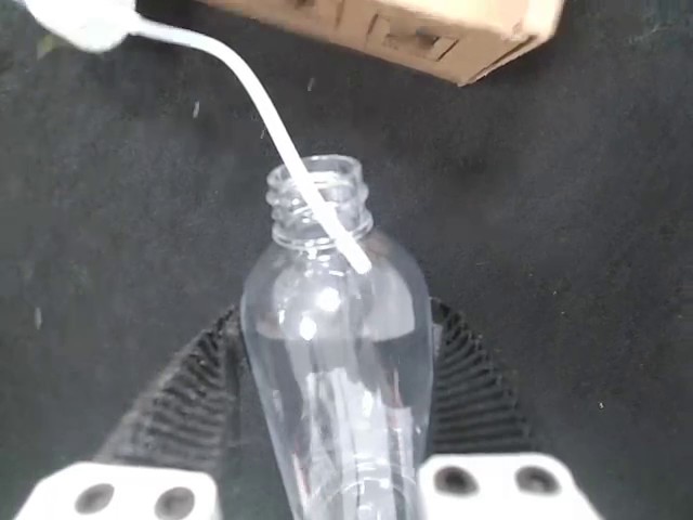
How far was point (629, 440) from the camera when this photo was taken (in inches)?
7.43

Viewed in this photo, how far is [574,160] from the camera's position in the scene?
17.6 cm

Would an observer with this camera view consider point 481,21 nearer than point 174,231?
Yes

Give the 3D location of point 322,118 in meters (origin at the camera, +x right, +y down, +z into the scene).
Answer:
(-0.006, -0.047, 0.169)

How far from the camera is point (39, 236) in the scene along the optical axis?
0.169 m

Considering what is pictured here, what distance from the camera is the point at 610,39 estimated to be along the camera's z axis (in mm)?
172

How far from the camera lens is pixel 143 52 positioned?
0.164 metres

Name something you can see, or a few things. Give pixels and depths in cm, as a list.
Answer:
- bottle (336, 379): 11.0 cm

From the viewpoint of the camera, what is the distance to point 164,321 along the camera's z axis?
0.175 metres

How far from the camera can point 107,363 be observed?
17.6cm

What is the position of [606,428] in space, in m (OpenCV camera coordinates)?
(0.101, 0.066, 0.188)

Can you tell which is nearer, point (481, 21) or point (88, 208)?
point (481, 21)

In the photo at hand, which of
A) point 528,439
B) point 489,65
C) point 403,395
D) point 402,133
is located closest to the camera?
point 528,439

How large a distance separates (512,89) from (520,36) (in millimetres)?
52

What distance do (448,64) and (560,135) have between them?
5.2cm

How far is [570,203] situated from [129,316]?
0.162 meters

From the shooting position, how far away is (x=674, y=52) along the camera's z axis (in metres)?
0.174

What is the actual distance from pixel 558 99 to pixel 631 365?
0.336ft
